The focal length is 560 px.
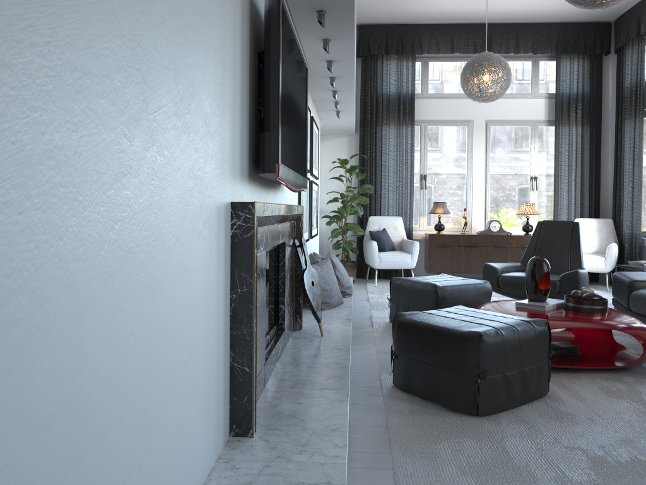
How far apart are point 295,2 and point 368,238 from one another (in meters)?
4.60

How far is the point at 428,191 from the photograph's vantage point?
24.1 ft

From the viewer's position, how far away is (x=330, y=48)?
3451 millimetres

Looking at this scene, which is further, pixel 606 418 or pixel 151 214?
pixel 606 418

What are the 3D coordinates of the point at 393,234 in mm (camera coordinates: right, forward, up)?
(900, 7086, -184)

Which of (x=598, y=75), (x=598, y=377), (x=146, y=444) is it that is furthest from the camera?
(x=598, y=75)

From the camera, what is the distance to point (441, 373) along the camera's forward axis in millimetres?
2536

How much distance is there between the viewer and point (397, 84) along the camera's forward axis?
718 cm

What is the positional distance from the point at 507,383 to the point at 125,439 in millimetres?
1935

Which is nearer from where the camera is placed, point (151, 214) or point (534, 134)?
point (151, 214)

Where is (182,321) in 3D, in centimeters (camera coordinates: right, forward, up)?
(-33, 131, -24)

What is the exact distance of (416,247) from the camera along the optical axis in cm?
661

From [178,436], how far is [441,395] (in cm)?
155

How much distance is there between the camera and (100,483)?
0.90 metres

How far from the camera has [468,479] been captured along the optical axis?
1.86 meters

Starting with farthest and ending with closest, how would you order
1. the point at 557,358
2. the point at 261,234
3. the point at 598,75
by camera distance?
the point at 598,75 > the point at 557,358 > the point at 261,234

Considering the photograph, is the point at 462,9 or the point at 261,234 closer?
the point at 261,234

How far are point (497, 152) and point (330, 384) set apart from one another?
563 cm

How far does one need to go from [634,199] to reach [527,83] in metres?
1.96

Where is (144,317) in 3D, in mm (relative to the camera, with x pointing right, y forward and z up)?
(-344, 1074, -187)

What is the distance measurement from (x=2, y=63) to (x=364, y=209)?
672cm

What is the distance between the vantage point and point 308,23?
299 cm

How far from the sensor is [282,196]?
3102 mm
